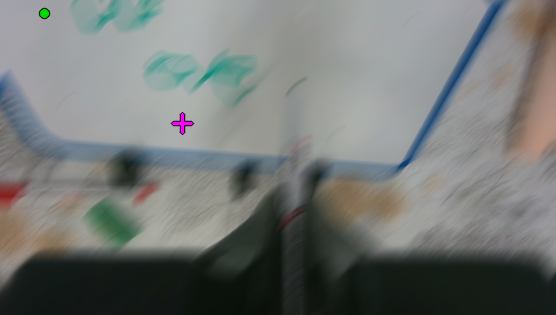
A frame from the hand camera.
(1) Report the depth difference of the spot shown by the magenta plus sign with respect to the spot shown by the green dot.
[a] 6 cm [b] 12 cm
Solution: a
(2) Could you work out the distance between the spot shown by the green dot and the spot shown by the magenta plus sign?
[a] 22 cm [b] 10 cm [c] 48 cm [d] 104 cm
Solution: b
